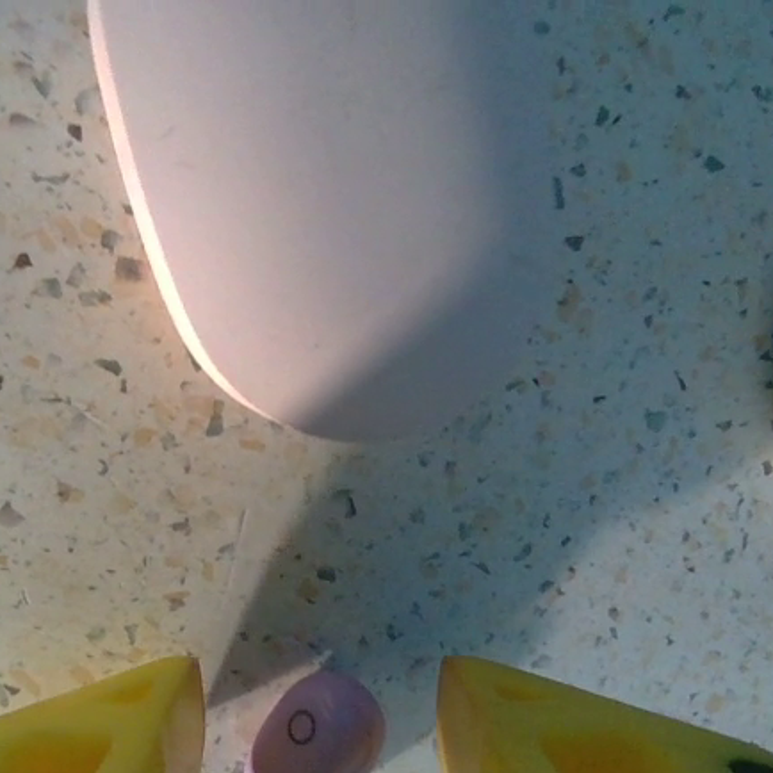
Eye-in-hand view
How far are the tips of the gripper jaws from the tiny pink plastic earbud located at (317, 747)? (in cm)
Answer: 0.7 cm
